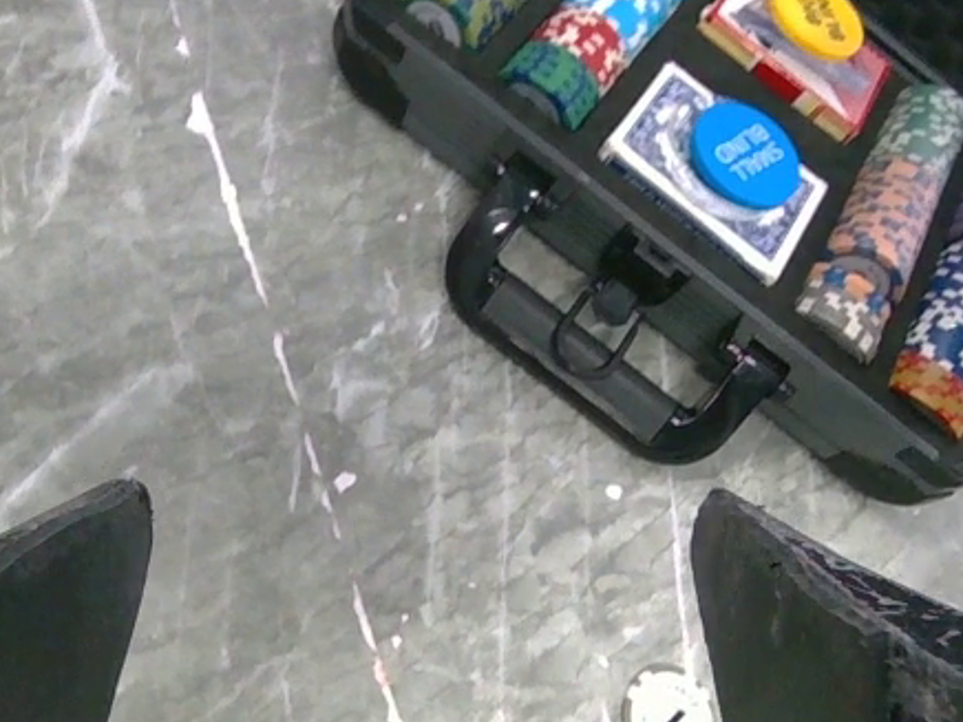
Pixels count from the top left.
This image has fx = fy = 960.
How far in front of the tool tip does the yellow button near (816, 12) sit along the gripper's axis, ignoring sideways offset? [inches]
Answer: 13.2 in
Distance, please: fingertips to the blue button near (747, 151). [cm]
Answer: 29.3 cm
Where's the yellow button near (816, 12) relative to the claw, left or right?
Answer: Right
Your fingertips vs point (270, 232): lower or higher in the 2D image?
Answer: Lower
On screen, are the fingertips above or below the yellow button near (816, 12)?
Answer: Below
